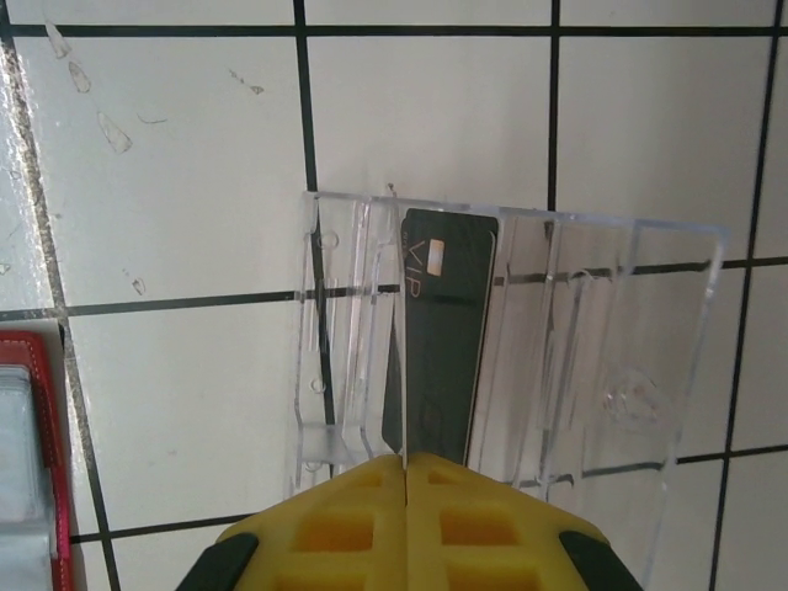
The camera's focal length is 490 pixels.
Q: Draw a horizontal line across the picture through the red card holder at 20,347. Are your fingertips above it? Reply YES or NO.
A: NO
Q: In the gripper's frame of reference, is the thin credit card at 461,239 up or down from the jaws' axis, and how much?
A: up 3.4 centimetres
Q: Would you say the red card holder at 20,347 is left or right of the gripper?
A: left
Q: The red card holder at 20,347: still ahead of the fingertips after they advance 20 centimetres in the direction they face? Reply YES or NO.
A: NO
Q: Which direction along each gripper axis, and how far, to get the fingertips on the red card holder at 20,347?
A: left 14.6 centimetres, down 2.7 centimetres, forward 9.0 centimetres
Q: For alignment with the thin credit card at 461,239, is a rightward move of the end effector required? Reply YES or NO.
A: YES
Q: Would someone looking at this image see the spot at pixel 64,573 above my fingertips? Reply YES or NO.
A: NO
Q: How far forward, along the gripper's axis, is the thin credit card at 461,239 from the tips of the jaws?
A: 4.0 centimetres
